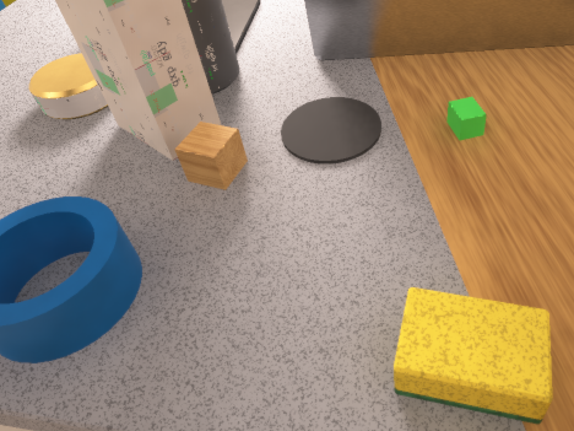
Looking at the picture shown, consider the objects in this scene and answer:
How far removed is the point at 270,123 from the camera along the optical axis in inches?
19.96

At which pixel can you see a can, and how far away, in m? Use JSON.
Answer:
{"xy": [66, 89], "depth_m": 0.540}

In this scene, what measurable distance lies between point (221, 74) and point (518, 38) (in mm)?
337

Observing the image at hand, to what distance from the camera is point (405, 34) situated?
52.5 cm

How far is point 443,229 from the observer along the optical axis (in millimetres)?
381

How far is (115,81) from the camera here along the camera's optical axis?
46.3 centimetres

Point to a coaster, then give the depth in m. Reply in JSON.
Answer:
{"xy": [331, 130], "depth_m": 0.478}

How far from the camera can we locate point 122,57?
41.6 cm

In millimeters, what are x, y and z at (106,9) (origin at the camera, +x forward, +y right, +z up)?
(379, -132, 153)

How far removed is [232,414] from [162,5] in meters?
0.31

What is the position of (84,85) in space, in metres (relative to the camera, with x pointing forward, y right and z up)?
(0.541, -0.206, 0.136)

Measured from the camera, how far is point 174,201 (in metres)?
0.45

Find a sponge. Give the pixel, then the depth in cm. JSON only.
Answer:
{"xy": [475, 355], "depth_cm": 27.8}

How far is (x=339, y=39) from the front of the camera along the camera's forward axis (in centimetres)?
54.0

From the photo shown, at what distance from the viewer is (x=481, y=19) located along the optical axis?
1.627 ft
